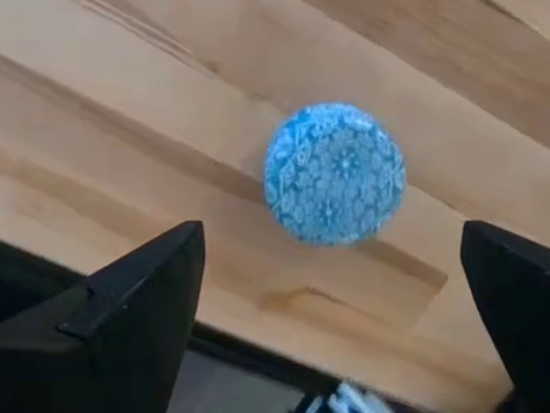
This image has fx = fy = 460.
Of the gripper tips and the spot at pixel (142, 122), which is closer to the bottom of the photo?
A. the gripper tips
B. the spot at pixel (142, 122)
A. the gripper tips

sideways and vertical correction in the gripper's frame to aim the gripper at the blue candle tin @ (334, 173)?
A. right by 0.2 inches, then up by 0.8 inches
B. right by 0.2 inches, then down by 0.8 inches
B. right by 0.2 inches, then down by 0.8 inches

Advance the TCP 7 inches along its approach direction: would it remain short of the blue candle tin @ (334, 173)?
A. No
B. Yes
A. No

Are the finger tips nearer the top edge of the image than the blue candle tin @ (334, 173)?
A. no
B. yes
A. no

